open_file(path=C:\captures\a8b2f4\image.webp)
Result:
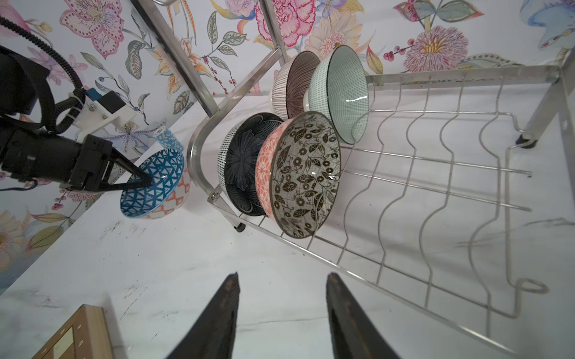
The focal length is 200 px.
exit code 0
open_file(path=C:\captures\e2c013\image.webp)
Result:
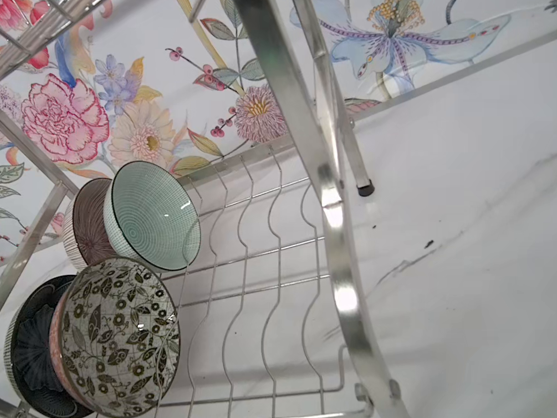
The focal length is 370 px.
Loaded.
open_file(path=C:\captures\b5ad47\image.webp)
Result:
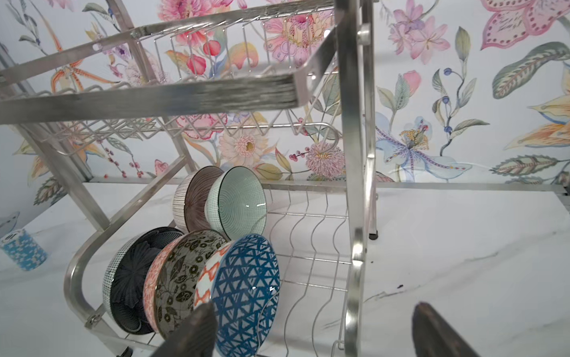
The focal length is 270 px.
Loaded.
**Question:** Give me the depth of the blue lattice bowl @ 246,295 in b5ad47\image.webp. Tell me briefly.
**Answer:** 31.3 cm or so.

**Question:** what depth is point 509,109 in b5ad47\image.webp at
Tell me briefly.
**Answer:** About 42.1 cm.

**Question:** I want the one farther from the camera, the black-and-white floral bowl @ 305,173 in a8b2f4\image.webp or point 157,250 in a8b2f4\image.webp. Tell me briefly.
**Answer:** That would be point 157,250 in a8b2f4\image.webp.

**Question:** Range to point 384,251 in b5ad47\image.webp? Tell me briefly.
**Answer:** Close to 41.4 cm.

